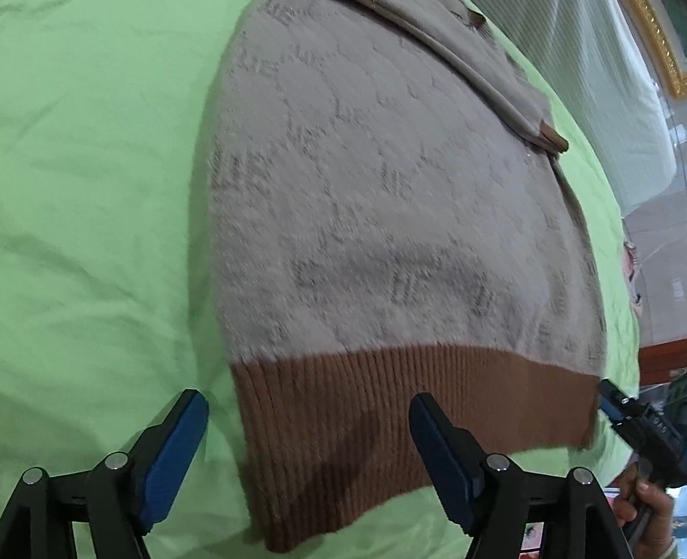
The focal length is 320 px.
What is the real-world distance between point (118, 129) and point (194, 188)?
2.11 inches

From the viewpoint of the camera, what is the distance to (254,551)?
10.4 cm

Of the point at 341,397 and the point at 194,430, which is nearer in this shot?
the point at 194,430

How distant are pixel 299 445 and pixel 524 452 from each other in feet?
0.682

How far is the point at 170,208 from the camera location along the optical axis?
0.404 ft

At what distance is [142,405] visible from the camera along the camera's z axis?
0.099 meters

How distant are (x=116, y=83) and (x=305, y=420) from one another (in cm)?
19.6

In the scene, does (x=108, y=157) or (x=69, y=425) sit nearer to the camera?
(x=69, y=425)

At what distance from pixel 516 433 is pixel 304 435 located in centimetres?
18.2

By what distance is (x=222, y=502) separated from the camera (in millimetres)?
105

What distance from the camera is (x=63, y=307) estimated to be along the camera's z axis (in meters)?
0.091

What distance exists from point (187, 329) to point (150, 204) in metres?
0.057

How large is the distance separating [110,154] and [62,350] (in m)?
0.089

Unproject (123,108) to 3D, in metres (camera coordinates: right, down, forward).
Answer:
(-0.106, -0.091, 0.119)

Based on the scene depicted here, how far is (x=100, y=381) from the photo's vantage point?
0.092m

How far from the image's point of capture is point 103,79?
0.378 ft

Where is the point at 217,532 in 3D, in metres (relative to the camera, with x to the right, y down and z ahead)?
(-0.051, 0.107, 0.099)

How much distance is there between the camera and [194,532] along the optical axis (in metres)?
0.094

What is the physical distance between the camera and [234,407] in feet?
0.388

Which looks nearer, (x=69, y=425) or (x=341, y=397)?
(x=69, y=425)

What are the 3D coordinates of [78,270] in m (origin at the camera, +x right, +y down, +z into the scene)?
(-0.104, -0.007, 0.097)
